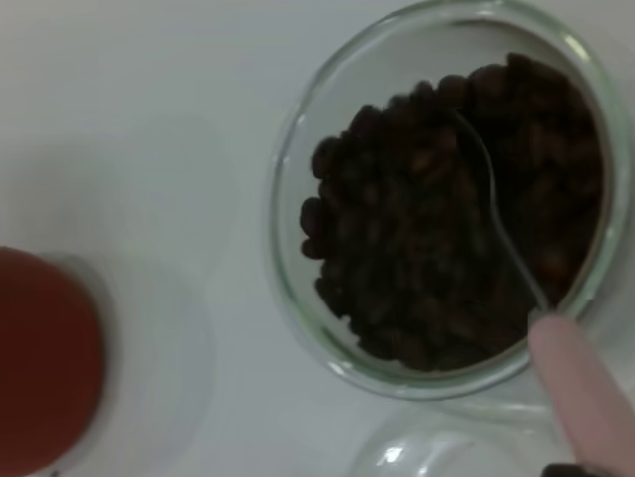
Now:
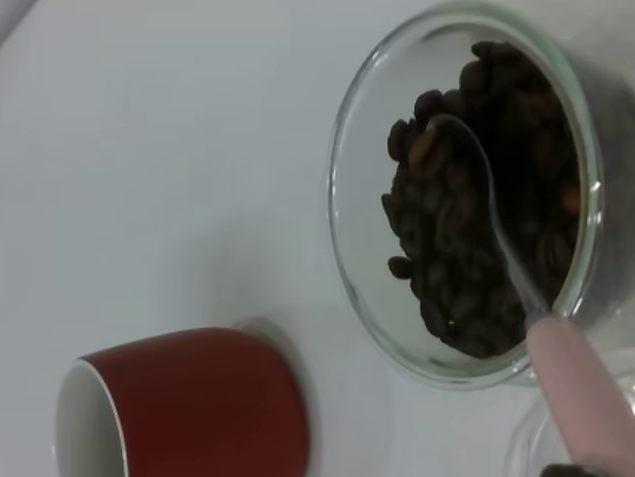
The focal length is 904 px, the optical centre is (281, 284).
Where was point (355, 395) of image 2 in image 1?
[171, 369]
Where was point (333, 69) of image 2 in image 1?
[257, 23]
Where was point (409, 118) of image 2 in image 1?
[398, 102]
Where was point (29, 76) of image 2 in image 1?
out of view
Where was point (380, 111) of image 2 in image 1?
[377, 83]
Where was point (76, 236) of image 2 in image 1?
out of view
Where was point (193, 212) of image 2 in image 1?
[28, 117]
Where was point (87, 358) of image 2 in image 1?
out of view
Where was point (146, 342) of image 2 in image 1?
out of view
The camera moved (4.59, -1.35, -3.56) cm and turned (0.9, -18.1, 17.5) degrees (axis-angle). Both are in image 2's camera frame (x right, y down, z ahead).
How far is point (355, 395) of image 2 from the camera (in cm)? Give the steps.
Match in image 1: (171, 369)
Lens distortion: small
Corrected for the turn = (171, 369) rotated by (-0.9, 18.1, -17.5) degrees = (489, 370)
Shift in x = 489 − 355 = 134 px
Pixels from centre = 489 − 281 = 208 px
Depth = (focal length × move right − pixels from centre × move ahead) / shift = (904 × 4.59 − 208 × (-3.56)) / 134 = (4149.36 − (-740.48)) / 134 = 4889.84 / 134 = 36.5 cm
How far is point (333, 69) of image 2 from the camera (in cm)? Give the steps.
Match in image 1: (257, 23)
Lens distortion: small
Corrected for the turn = (257, 23) rotated by (-0.9, 18.1, -17.5) degrees = (466, 7)
Shift in x = 466 − 333 = 133 px
Pixels from centre = 466 − 281 = 185 px
Depth = (focal length × move right − pixels from centre × move ahead) / shift = (904 × 4.59 − 185 × (-3.56)) / 133 = (4149.36 − (-658.6)) / 133 = 4807.96 / 133 = 36.2 cm
